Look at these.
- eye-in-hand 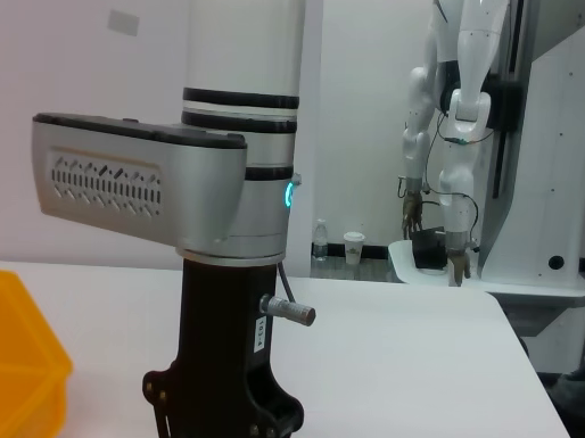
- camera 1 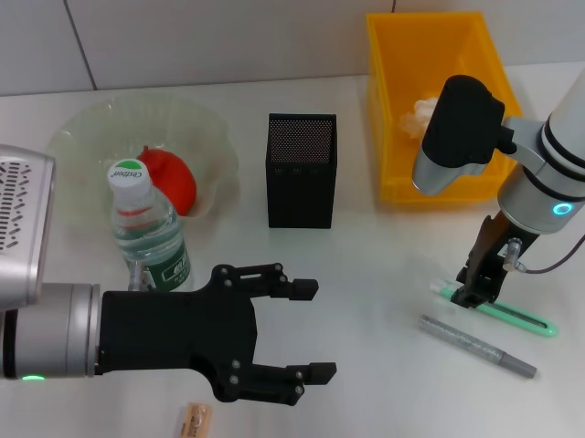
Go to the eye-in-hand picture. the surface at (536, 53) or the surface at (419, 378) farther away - the surface at (536, 53)
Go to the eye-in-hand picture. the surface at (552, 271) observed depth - 2.02 m
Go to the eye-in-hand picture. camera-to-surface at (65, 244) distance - 0.77 m
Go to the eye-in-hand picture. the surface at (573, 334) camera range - 2.00 m
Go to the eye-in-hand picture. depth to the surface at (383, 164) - 2.69 m
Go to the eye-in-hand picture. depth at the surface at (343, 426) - 0.49 m
